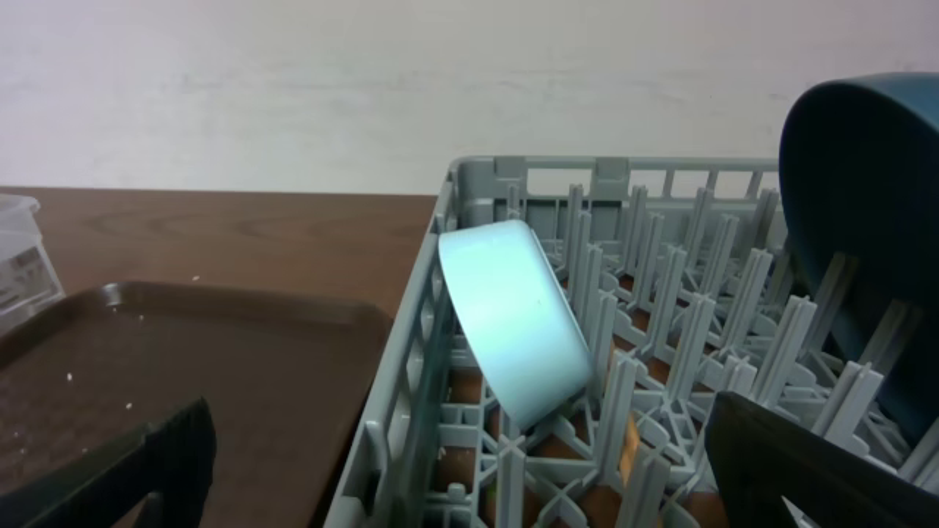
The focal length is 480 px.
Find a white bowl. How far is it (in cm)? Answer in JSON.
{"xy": [509, 302], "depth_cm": 22.3}
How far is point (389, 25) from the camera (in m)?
0.535
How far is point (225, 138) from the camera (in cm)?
62.2
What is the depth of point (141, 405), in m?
0.318
